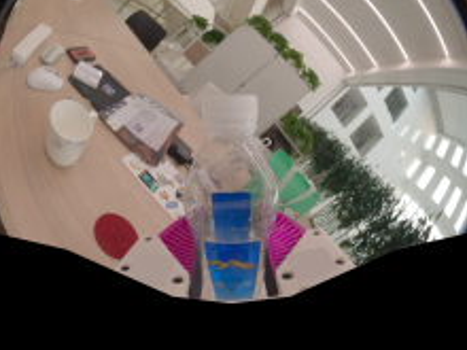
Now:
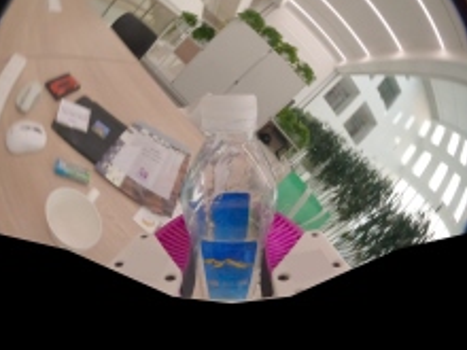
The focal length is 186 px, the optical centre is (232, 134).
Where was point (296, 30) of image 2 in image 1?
[305, 40]
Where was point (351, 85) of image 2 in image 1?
[359, 97]
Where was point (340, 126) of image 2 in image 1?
[346, 137]
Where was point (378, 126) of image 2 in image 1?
[385, 138]
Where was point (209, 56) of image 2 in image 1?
[217, 58]
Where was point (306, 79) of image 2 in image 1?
[311, 85]
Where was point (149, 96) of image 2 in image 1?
[155, 79]
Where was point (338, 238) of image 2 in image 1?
[337, 245]
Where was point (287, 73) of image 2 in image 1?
[293, 79]
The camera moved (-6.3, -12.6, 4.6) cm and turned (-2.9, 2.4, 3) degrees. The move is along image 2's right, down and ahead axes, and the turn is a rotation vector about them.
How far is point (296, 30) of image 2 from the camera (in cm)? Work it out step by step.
In image 1: (305, 40)
Lens distortion: too large to triangulate
Estimated depth ≈ 607.9 cm
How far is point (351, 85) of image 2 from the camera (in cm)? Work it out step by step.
In image 1: (359, 97)
Lens distortion: too large to triangulate
Estimated depth ≈ 574.9 cm
